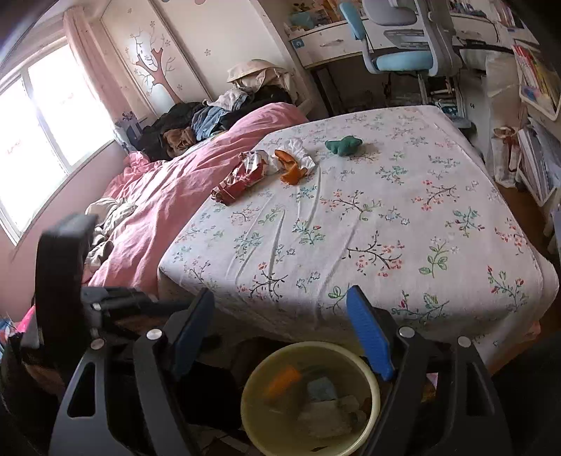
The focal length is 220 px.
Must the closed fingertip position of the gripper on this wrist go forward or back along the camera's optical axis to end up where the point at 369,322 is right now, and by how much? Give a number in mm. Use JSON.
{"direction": "back", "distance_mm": 48}

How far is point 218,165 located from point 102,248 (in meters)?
0.397

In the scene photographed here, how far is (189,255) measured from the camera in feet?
0.990

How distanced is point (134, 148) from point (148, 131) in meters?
0.219

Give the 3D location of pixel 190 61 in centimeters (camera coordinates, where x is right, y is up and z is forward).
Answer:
(-60.7, 117.7, 100.8)

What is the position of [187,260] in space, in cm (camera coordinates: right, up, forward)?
(-13.6, -3.6, 29.6)

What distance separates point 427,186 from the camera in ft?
0.657

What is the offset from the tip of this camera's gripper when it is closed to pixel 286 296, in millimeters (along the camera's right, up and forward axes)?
(4, -18, 61)

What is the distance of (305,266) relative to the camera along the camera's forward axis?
20.1 centimetres

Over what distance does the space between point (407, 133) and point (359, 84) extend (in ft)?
4.520

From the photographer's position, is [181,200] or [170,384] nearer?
[170,384]

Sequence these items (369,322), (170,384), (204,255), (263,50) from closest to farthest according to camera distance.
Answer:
(170,384) → (369,322) → (204,255) → (263,50)

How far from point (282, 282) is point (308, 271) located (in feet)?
0.088

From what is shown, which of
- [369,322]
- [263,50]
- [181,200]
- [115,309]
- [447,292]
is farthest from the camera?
[263,50]

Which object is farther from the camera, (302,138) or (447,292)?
(302,138)

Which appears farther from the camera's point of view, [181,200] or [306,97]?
[306,97]

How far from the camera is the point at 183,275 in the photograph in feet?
0.939

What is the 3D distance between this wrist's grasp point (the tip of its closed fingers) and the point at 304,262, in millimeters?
81

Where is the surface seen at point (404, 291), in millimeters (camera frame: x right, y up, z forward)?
(92, -41, 139)

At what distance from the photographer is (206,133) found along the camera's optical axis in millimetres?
963

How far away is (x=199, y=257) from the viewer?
0.287 meters

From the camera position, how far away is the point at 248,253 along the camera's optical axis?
0.252m

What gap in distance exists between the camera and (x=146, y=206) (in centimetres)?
47.8

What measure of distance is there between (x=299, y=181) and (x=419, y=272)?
0.232 meters

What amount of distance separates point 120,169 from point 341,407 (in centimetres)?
172.9

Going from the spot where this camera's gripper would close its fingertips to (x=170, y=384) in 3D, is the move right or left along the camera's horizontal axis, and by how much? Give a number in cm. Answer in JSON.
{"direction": "left", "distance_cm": 3.5}

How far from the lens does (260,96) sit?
3.040 ft
